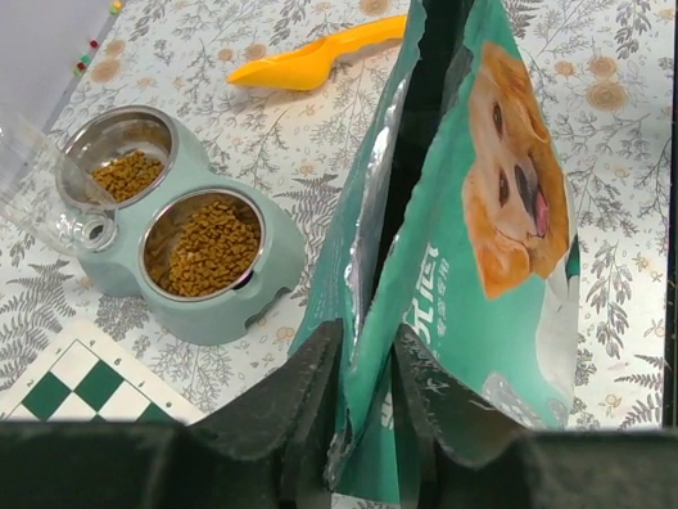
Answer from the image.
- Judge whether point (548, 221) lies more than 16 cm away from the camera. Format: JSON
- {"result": true}
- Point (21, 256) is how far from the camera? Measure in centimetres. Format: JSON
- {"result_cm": 61.9}
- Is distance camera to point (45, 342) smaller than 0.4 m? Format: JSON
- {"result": false}
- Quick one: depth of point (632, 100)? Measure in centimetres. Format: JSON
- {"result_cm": 54.9}
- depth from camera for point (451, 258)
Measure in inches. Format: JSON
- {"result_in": 7.6}
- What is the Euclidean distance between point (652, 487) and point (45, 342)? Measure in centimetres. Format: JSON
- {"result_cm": 61.7}
